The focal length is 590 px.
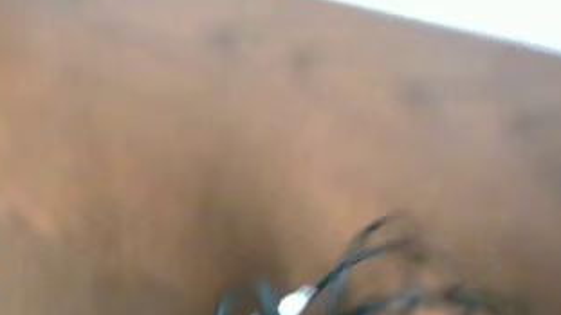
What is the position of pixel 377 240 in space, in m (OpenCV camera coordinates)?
(0.079, 0.068, 0.476)

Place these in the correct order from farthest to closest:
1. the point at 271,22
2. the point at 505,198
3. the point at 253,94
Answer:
the point at 271,22 → the point at 253,94 → the point at 505,198

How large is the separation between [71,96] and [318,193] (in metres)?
0.290

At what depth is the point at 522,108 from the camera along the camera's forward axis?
545mm

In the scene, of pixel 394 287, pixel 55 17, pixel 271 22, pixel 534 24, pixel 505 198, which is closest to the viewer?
pixel 394 287

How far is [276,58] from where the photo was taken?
2.032 feet

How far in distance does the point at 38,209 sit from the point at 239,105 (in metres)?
0.214

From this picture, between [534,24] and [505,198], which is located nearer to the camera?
[505,198]

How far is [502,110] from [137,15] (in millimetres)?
411

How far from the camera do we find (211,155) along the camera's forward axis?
549mm

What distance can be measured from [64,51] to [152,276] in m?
0.319

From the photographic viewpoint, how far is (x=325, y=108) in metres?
0.570

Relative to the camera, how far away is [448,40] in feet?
1.996

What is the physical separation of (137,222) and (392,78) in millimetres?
280

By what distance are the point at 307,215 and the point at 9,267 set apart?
262 millimetres

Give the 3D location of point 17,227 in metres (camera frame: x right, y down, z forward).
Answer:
(-0.239, 0.064, 0.519)

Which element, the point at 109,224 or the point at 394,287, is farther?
the point at 109,224

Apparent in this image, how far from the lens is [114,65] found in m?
0.641

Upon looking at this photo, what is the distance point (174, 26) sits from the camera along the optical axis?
0.670 meters

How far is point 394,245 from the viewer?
1.548 ft

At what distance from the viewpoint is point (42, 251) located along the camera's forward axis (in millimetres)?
501

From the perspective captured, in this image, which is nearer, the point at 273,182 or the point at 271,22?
the point at 273,182

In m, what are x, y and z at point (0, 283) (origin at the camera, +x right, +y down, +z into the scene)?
(-0.239, 0.108, 0.484)
